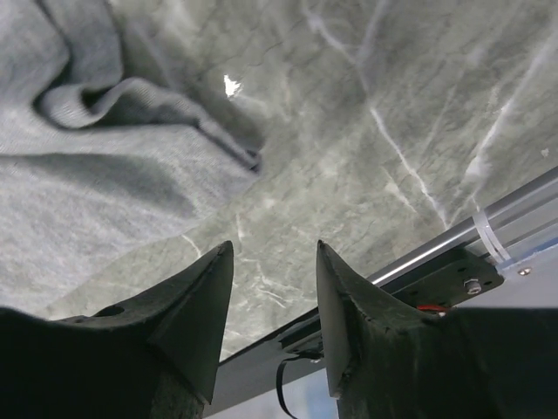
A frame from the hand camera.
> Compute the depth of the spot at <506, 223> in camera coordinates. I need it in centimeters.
Approximately 21.6 centimetres.
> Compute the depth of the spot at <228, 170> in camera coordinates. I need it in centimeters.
Approximately 15.1 centimetres.
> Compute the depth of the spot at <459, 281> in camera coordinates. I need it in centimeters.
Approximately 26.1 centimetres.
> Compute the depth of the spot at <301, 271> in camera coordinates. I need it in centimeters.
Approximately 24.2 centimetres.
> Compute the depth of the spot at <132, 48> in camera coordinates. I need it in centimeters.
Approximately 11.6 centimetres.
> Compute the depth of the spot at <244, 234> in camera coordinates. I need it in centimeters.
Approximately 20.3 centimetres.
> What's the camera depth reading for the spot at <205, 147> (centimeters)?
Approximately 14.0 centimetres.
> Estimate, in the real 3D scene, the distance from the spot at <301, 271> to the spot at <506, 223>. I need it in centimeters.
Approximately 13.6 centimetres.
